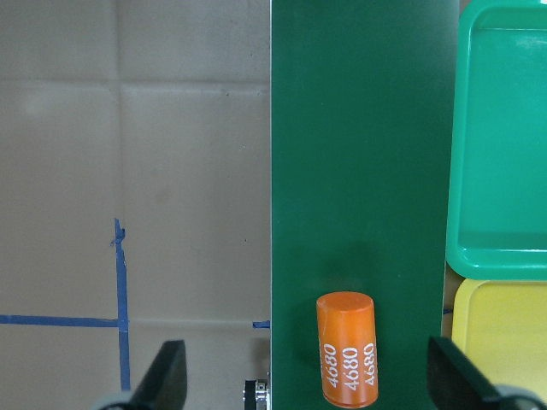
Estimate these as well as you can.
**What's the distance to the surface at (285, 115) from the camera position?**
About 32.1 centimeters.

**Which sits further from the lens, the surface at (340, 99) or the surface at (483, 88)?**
The surface at (483, 88) is deeper.

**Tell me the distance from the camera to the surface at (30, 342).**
That's 42.8 centimeters.

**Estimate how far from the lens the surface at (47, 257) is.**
Around 41.5 centimeters.

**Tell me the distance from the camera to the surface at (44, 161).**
40.3 centimeters or so.

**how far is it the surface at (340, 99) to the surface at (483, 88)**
The distance is about 16.6 centimeters.

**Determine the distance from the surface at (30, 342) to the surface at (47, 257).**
Approximately 9.9 centimeters.

